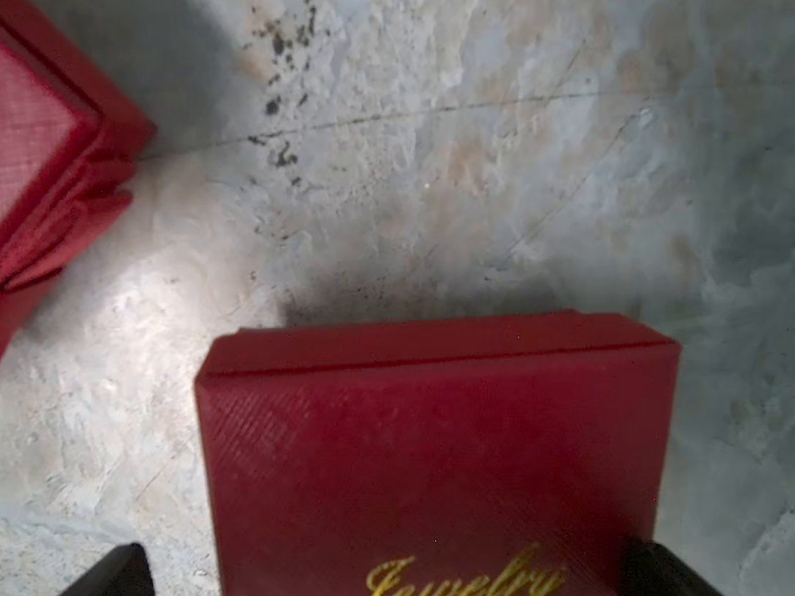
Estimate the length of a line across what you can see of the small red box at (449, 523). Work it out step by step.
Actual span ≈ 8.2 cm
Edges: (213, 523), (653, 523)
Span in the image = 653 - 213 = 440 px
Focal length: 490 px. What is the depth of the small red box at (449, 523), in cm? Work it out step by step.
Distance = focal length * actual span / span in the image = 490 * 8.2 / 440 = 9.1 cm
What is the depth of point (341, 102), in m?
0.104
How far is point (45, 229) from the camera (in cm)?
7.7
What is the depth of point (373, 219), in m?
0.110
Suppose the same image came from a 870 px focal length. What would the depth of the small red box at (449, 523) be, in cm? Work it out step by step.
Distance = focal length * actual span / span in the image = 870 * 8.2 / 440 = 16.2 cm
